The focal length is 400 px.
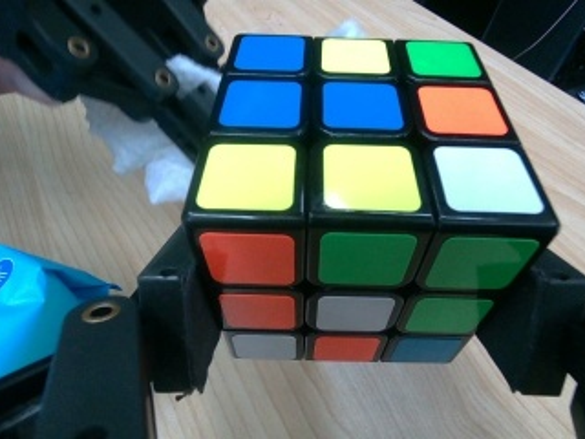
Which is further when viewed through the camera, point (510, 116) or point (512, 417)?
point (510, 116)

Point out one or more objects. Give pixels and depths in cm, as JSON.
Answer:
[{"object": "puzzle cube", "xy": [364, 211], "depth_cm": 5.3}]

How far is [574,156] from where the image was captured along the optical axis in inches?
11.66

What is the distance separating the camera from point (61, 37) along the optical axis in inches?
3.86

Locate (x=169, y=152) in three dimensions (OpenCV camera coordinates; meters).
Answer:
(-0.044, -0.024, 0.144)

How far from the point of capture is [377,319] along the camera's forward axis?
0.07 m

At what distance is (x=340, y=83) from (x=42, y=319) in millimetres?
111

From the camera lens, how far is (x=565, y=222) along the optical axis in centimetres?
24.8

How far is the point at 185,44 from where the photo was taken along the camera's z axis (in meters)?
0.13

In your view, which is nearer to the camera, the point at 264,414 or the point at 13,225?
the point at 264,414

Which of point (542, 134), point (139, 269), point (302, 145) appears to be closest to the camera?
point (302, 145)

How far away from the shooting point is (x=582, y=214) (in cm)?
25.4

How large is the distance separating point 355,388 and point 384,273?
12.6 centimetres

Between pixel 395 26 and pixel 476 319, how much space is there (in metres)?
0.43

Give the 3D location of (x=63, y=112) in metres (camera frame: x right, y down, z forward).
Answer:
(-0.159, -0.074, 0.279)

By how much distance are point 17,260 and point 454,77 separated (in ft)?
0.43

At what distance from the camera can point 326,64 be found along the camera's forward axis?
0.240 ft

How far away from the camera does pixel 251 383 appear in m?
0.17
